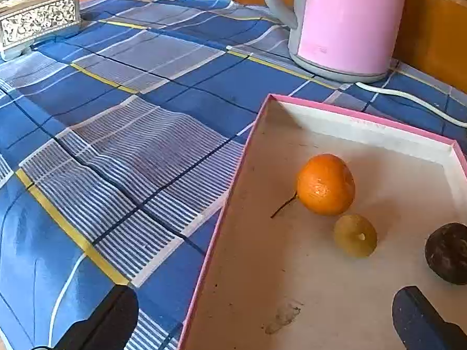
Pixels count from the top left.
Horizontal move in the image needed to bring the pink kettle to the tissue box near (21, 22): left.
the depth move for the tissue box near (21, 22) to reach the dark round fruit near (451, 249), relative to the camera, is closer
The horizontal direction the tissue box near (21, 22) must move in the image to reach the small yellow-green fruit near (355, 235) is right.
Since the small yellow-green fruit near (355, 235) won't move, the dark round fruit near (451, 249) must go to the left in the image to meet it.
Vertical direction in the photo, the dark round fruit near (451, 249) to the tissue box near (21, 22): up.
